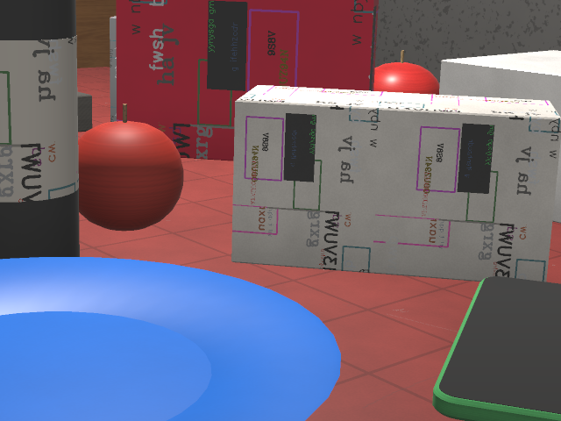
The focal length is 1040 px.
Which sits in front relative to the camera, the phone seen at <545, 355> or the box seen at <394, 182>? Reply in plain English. From the camera's viewpoint, the closer of the phone seen at <545, 355> and the box seen at <394, 182> is the phone.
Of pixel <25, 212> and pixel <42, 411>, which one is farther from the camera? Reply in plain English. From the camera's viewpoint, the farther of pixel <42, 411> and pixel <25, 212> is pixel <25, 212>.
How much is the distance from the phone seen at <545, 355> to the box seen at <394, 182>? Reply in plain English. Going straight from the phone seen at <545, 355> to the box seen at <394, 182> covers 13.8 centimeters.
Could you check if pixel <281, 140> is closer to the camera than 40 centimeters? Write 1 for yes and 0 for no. 0
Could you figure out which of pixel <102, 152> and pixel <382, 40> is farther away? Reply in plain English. Checking pixel <102, 152> against pixel <382, 40>, the farther from the camera turns out to be pixel <382, 40>.
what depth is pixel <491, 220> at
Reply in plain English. The distance between the camera and pixel <491, 220> comes out to 51.4 centimeters.
